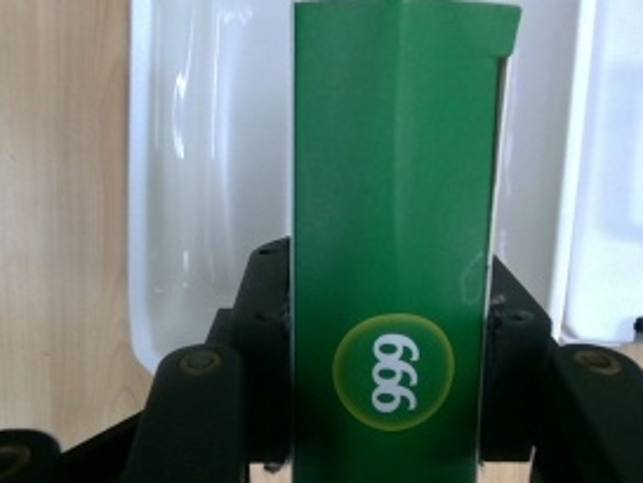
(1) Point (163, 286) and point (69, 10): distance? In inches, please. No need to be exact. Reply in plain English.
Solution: Best guess: 7 inches.
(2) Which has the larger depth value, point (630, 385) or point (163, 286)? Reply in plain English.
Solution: Point (163, 286), it's more distant.
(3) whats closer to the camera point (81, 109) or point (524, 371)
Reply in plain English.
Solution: Point (524, 371) is closest.
